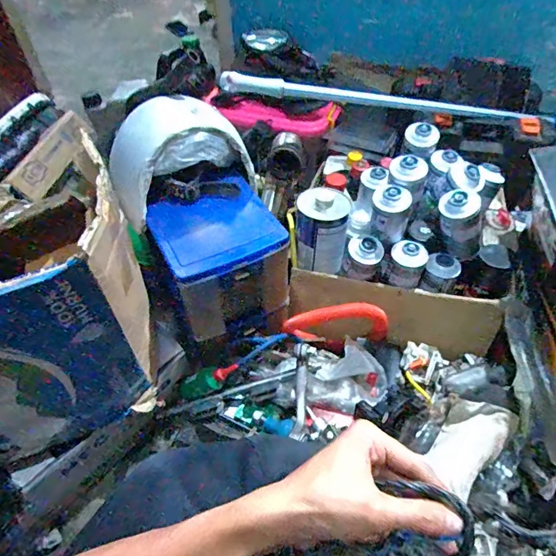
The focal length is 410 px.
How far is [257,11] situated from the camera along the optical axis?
3.438 ft

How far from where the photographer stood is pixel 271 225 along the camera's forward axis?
2.001ft

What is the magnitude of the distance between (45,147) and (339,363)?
78.6cm

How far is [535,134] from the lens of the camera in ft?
2.86

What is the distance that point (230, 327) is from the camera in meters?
0.69

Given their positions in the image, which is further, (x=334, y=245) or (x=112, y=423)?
(x=334, y=245)

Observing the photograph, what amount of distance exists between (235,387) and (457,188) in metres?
0.51

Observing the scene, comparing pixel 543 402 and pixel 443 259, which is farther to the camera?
pixel 443 259

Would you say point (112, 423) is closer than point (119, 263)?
No

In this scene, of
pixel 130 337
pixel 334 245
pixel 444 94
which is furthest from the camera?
pixel 444 94

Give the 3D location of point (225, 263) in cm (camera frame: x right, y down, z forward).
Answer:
(-7.5, -2.1, 58.3)

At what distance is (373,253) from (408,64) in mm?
608

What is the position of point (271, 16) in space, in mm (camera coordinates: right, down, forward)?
(-18, -672, 1048)

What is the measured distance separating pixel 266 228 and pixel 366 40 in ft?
2.38

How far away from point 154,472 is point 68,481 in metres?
0.12

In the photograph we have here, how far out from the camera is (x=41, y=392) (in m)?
0.49

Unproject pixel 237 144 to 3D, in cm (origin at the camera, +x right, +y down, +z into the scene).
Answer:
(-6.6, -21.8, 66.6)

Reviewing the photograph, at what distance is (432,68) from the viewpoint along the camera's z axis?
3.320 feet

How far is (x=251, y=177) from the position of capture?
0.69 metres

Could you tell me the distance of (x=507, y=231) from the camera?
0.78 m

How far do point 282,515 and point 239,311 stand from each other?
439 mm

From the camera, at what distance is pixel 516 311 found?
2.199 feet

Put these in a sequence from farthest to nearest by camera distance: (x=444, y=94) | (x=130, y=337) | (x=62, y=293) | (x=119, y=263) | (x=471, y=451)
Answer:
(x=444, y=94)
(x=471, y=451)
(x=130, y=337)
(x=119, y=263)
(x=62, y=293)
